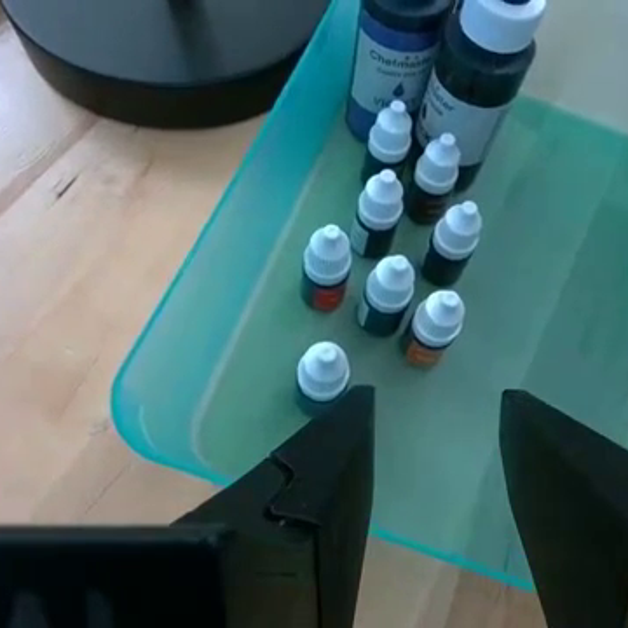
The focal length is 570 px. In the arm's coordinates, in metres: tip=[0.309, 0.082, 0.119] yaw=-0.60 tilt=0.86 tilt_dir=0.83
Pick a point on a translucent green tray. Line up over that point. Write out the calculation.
Translucent green tray: at (611, 286)
Where the gripper would land: (373, 517)
Offset right in the picture: about 0.110 m
Offset up in the picture: about 0.107 m
Picture right, in the arm's axes = (cos(yaw), sin(yaw)) = (cos(-0.60), sin(-0.60)) = (0.825, -0.565)
Picture up, in the arm's axes = (-sin(yaw), cos(yaw)) = (0.565, 0.825)
Move = offset right * picture right + offset up * picture up = 0.110 * (0.825, -0.565) + 0.107 * (0.565, 0.825) = (0.151, 0.026) m
Target = tip + move = (0.309, 0.082) + (0.151, 0.026) = (0.460, 0.108) m
Distance to move = sqrt(0.151^2 + 0.026^2) = 0.153 m
Lined up already (within 0.02 m)? 0.153 >= 0.02, so no
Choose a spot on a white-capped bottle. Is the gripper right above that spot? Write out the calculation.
White-capped bottle: at (389, 281)
Where the gripper would land: (373, 517)
Offset right in the picture: about -0.002 m
Offset up in the picture: about 0.075 m
Picture right, in the arm's axes = (cos(yaw), sin(yaw)) = (cos(-0.60), sin(-0.60)) = (0.825, -0.565)
Picture up, in the arm's axes = (-sin(yaw), cos(yaw)) = (0.565, 0.825)
Move = offset right * picture right + offset up * picture up = -0.002 * (0.825, -0.565) + 0.075 * (0.565, 0.825) = (0.041, 0.063) m
Target = tip + move = (0.309, 0.082) + (0.041, 0.063) = (0.350, 0.145) m
Distance to move = sqrt(0.041^2 + 0.063^2) = 0.075 m
Lined up (within 0.02 m)? 0.075 >= 0.02, so no
